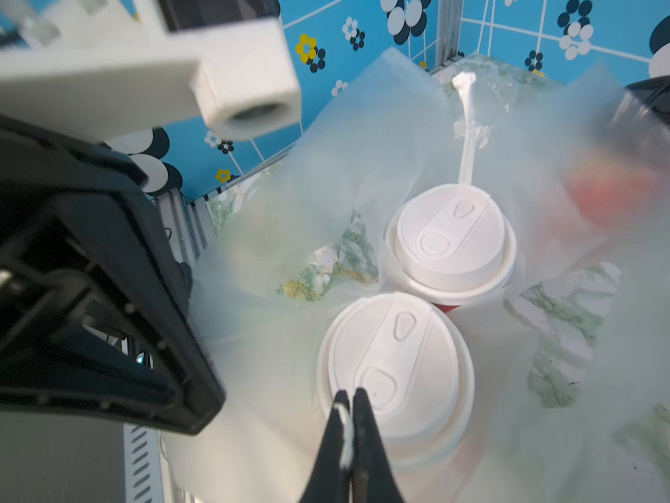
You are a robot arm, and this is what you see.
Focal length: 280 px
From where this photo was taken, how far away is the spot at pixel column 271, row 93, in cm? 8.6 cm
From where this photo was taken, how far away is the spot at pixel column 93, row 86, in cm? 8.4 cm
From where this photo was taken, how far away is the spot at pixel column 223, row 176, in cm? 58.7 cm
